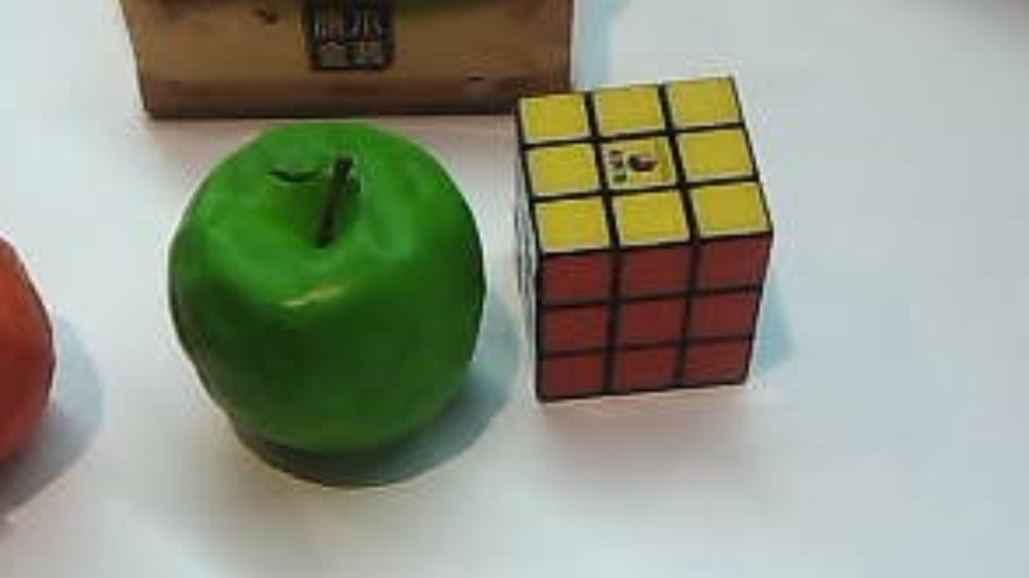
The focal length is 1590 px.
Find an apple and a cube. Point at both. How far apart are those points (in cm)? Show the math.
Apple: pixel (330, 246), depth ≈ 38.0 cm
Cube: pixel (642, 229), depth ≈ 38.7 cm
Offset in the image plane ≈ 7.6 cm
Depth offset = 38.7 − 38.0 = 0.7 cm
Distance = √(offset in the image plane² + depth offset²) = √(7.6² + 0.7²) = 7.6 cm
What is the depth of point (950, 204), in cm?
46.0
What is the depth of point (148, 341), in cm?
45.5
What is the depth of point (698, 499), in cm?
41.2
